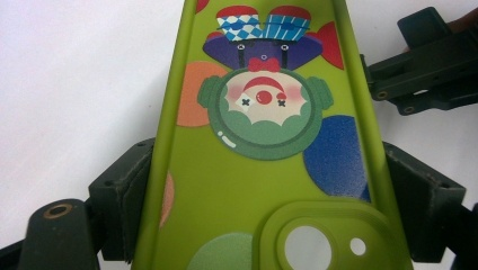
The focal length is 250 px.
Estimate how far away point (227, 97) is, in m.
0.08
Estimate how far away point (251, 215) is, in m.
0.07
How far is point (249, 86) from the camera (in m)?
0.08
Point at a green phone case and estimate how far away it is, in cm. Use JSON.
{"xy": [254, 169], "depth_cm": 6.9}
